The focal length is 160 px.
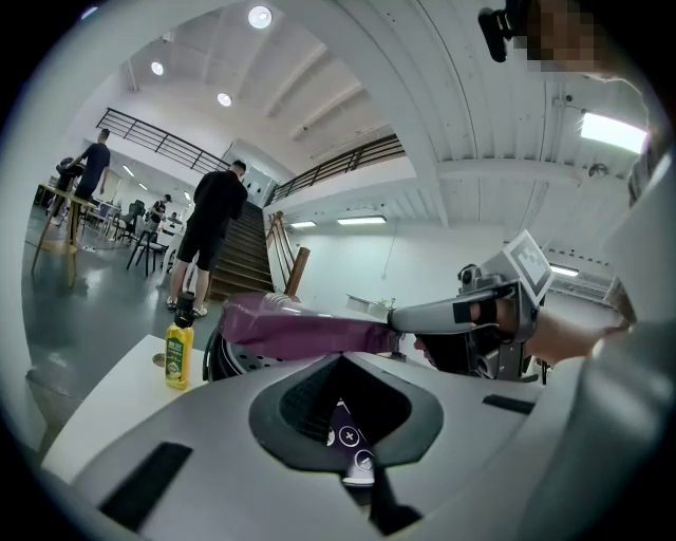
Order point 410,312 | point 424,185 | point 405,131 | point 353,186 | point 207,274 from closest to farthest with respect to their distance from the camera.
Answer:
point 410,312, point 405,131, point 207,274, point 424,185, point 353,186

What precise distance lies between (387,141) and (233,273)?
374.3cm

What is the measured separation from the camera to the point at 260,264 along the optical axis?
3338mm

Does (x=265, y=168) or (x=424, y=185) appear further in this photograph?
(x=265, y=168)

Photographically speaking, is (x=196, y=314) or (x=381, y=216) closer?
(x=196, y=314)

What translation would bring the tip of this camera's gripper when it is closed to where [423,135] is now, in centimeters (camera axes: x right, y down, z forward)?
(83.0, -139.6, 105.1)

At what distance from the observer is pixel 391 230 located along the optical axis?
316.9 cm

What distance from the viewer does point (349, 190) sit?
2.456 m

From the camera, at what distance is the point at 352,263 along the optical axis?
3.593 m

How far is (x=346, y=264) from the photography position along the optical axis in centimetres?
368.2

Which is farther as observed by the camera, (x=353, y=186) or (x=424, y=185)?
(x=353, y=186)

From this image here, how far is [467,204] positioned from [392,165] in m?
1.296

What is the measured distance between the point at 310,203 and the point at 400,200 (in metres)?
1.904

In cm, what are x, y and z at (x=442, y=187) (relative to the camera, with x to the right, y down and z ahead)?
(138.5, -112.9, 174.1)

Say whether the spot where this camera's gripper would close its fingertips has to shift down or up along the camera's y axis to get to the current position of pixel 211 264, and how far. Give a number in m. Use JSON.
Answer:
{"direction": "up", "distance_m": 0.136}

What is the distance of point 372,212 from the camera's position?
10.803 feet

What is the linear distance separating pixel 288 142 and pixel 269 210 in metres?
3.458

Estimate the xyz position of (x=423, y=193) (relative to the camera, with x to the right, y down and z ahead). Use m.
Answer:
(1.360, -1.255, 2.205)

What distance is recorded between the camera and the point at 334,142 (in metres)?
5.167

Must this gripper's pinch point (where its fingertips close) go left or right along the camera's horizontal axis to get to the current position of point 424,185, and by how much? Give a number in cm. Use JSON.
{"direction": "right", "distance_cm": 109.0}

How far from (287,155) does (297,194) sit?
362.2 centimetres

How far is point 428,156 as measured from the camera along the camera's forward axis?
51.90 inches

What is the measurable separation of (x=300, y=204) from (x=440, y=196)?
2.890m

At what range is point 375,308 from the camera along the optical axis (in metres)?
2.748

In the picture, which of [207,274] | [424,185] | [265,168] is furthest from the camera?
[265,168]

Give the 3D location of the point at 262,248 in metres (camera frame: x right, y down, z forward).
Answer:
(-1.893, -0.603, 3.784)

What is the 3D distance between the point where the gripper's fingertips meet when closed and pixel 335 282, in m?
3.674
